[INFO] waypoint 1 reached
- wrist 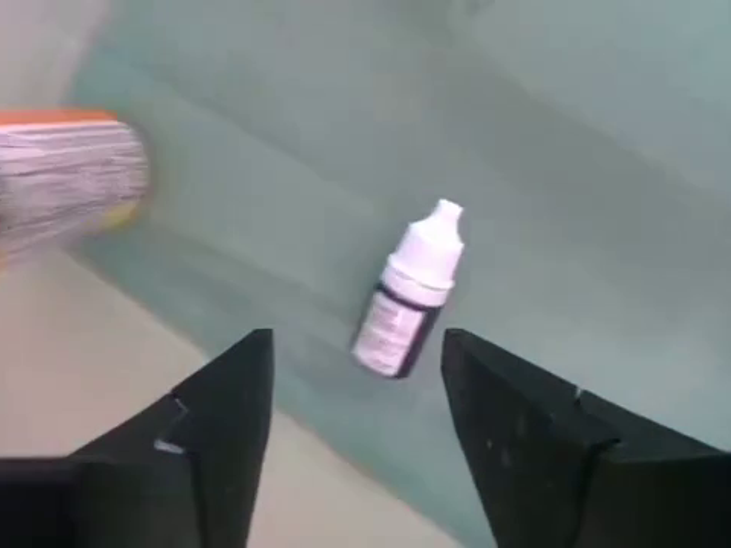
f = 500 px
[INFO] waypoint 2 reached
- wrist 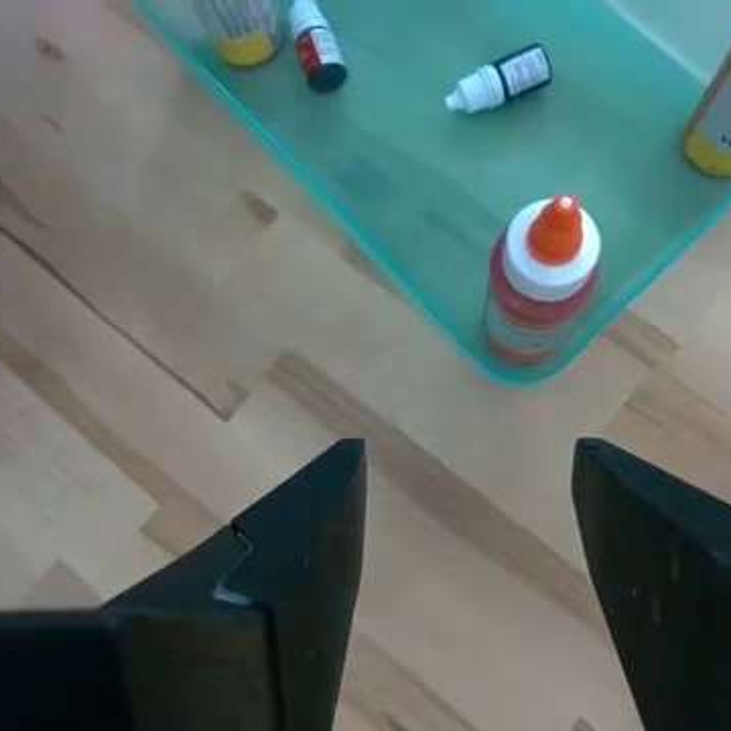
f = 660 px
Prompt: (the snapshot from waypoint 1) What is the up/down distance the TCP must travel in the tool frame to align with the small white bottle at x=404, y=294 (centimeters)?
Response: Up: 0.5 centimetres

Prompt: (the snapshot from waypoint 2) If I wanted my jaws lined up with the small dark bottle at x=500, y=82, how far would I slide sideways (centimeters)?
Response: Right: 2.4 centimetres

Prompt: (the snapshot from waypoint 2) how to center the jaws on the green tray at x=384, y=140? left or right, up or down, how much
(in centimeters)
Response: Left: 2.7 centimetres; up: 4.5 centimetres

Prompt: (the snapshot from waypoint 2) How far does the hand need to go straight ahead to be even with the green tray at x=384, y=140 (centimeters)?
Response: 22.6 centimetres

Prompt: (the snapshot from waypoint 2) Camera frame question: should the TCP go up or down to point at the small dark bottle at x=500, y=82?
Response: Up

